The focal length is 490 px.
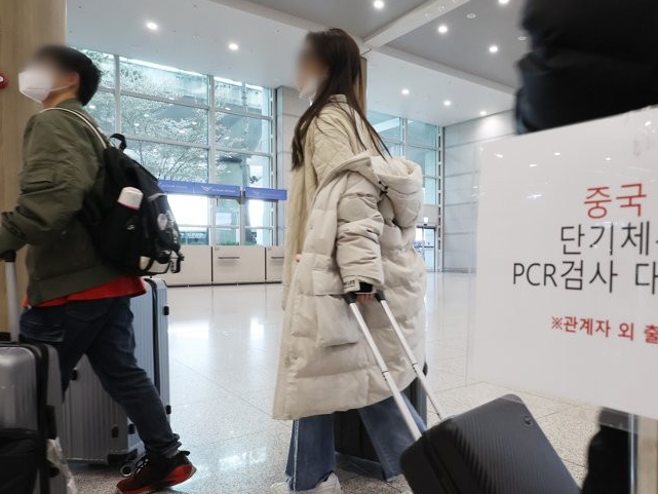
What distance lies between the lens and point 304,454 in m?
1.69

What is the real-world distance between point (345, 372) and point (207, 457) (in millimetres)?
875

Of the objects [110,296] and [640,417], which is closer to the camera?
[640,417]

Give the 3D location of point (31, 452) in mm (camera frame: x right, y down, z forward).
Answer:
(-787, 557, 1446)

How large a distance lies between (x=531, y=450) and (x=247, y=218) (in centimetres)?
1455

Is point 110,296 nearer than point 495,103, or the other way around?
point 110,296

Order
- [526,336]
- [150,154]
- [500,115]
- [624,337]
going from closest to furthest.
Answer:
[624,337] < [526,336] < [150,154] < [500,115]

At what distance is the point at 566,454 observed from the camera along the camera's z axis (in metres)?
1.85

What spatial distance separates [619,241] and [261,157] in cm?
1573

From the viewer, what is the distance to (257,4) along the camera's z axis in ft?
35.4

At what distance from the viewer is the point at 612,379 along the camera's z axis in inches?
20.0

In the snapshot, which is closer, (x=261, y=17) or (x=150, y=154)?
(x=261, y=17)

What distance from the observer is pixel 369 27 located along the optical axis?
11.7 m

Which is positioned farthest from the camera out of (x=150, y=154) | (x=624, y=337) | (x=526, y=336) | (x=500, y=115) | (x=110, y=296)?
(x=500, y=115)

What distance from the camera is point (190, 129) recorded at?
14.9 metres

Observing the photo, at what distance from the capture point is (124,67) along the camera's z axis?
13798mm

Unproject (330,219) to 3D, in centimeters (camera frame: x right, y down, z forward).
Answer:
(1, -9, 159)

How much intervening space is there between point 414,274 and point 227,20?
35.2 ft

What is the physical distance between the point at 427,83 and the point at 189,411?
45.1ft

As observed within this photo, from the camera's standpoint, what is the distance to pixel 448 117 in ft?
60.4

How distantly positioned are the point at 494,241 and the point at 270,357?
3453 millimetres

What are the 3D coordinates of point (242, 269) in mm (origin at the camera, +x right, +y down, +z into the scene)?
(-2169, 612, 13427)

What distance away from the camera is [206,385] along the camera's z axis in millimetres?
3217
